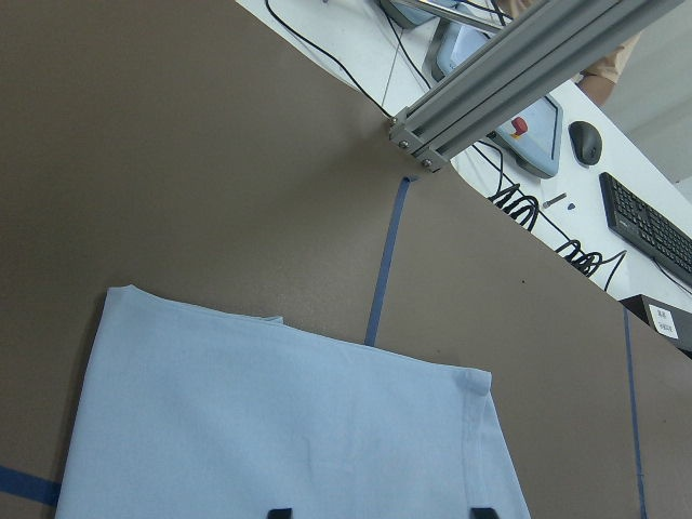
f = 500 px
As for the surface at x=308, y=262 and the surface at x=561, y=205, the farther away is the surface at x=561, y=205.
The distance from the camera to the surface at x=305, y=406 is 0.347 metres.
Looking through the camera, the surface at x=288, y=28 is about 0.645 metres away.
Of the surface at x=48, y=98 and the surface at x=666, y=360, the one sitting further away is the surface at x=666, y=360.
Straight-line distance, the surface at x=561, y=205 to the surface at x=74, y=183: 0.828 metres.
